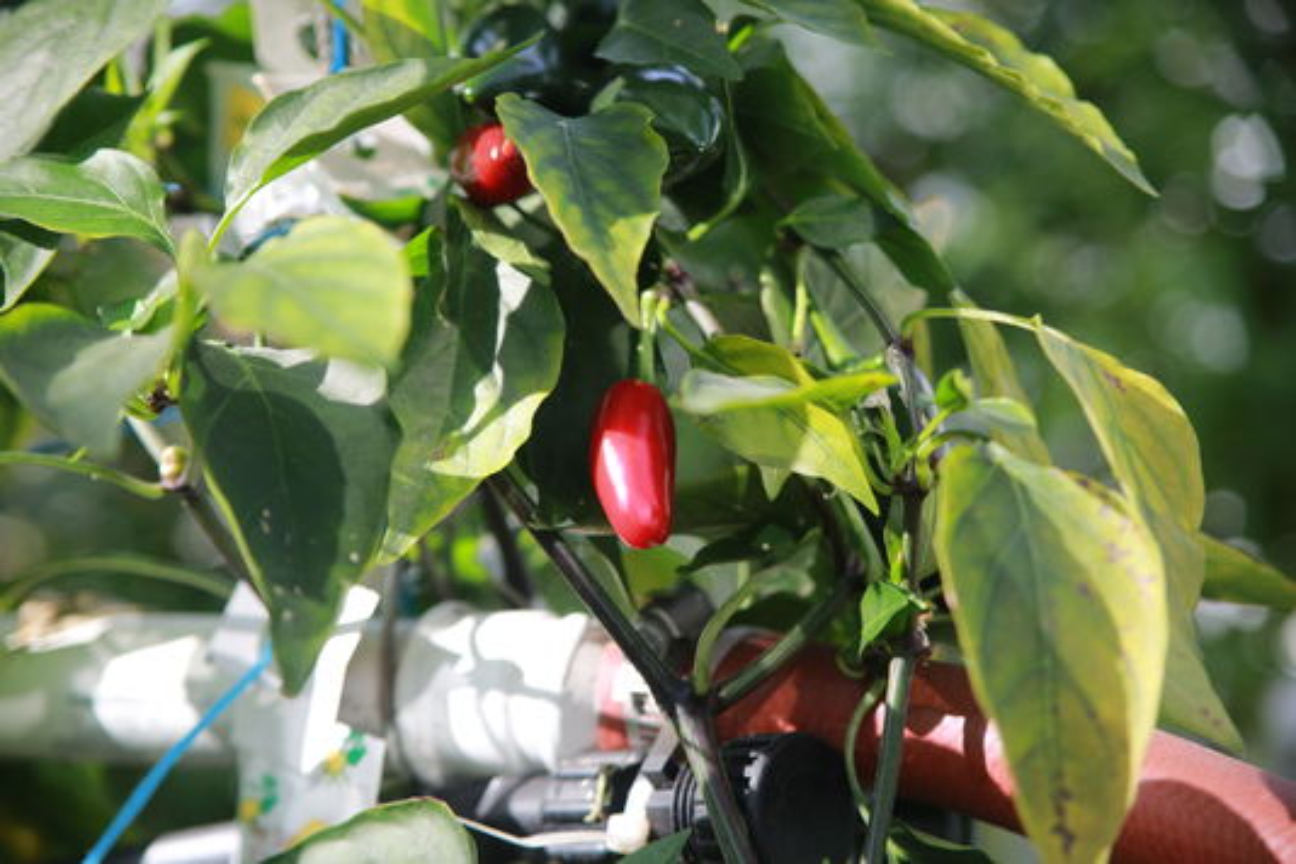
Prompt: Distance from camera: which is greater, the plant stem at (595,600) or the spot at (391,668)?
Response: The spot at (391,668)

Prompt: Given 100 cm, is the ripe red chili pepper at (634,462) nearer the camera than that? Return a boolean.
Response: True

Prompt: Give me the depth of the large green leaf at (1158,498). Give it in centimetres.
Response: ~50.5 cm

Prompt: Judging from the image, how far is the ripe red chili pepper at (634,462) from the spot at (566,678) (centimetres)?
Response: ~11.2 cm

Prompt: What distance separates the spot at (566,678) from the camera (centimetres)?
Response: ~60.9 cm

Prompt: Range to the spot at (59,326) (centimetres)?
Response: ~48.4 cm

